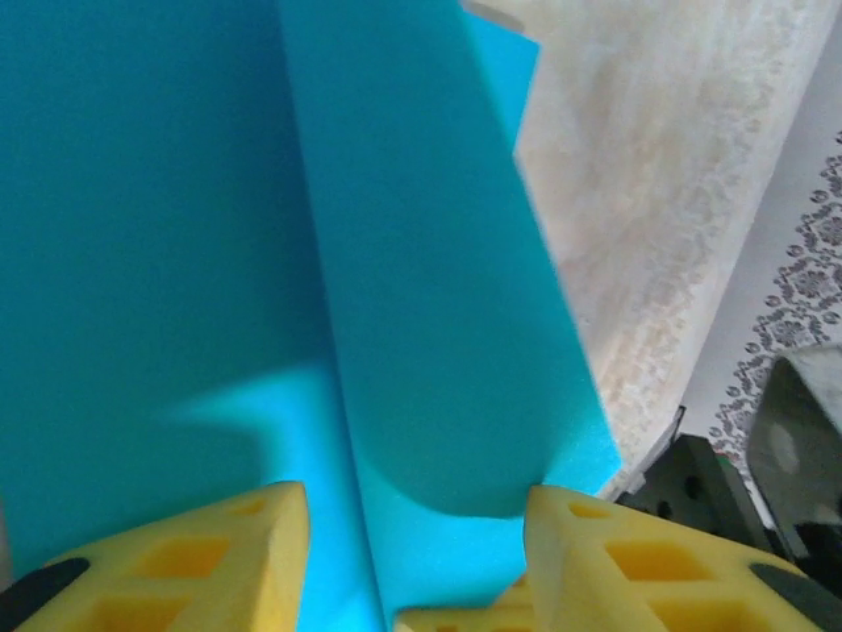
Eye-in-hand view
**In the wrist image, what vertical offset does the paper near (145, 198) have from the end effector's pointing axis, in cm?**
Up: 5.8 cm.

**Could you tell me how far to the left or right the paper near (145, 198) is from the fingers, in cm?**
Left: 3.2 cm.

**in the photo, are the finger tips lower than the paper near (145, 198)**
Yes.

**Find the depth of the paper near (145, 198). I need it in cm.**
6.0 cm.

